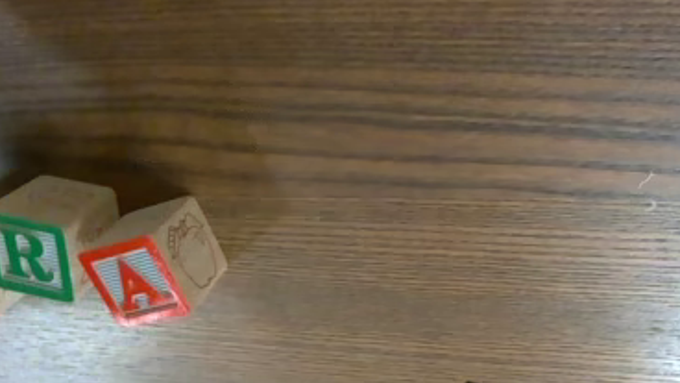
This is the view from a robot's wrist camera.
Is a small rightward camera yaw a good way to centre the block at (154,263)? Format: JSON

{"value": "no"}

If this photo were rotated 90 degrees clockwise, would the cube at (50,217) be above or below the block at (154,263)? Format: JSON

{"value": "above"}

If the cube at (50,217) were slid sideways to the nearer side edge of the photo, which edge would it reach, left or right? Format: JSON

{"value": "left"}

